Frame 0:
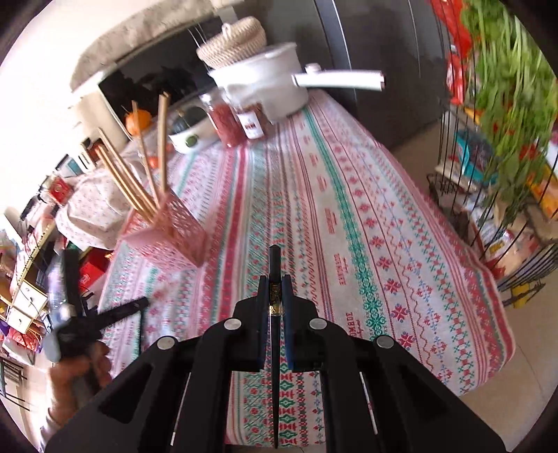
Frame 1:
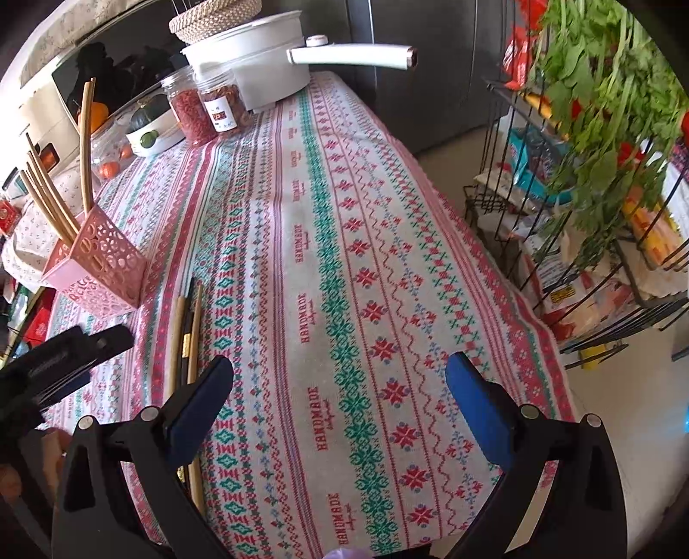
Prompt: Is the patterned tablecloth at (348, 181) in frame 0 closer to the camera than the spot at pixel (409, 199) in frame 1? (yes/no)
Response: No.

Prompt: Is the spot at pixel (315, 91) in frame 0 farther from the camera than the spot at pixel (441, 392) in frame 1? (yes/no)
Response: Yes.

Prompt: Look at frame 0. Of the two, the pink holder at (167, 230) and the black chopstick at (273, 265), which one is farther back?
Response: The pink holder.

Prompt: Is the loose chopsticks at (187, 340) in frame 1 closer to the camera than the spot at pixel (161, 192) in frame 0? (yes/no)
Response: Yes.

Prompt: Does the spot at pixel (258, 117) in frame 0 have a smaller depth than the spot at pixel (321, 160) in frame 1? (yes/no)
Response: No.

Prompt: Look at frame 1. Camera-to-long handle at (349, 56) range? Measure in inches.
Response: 11.6 in.

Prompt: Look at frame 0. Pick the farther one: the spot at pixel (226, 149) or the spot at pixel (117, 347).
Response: The spot at pixel (226, 149).

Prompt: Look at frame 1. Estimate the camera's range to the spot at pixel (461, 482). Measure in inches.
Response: 4.5 in.

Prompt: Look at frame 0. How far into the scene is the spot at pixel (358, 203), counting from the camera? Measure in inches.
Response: 10.7 in.

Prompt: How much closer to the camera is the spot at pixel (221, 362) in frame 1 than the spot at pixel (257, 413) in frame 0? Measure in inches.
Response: 2.1 in.

